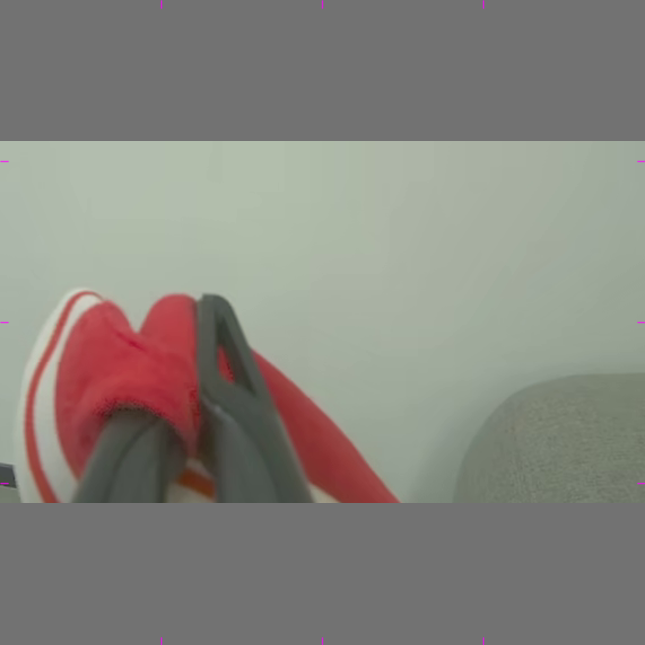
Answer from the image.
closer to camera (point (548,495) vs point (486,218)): point (548,495)
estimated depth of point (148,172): 56cm
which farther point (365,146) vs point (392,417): point (392,417)
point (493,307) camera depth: 56cm
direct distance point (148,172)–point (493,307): 36cm
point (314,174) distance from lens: 53cm
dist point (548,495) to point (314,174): 31cm
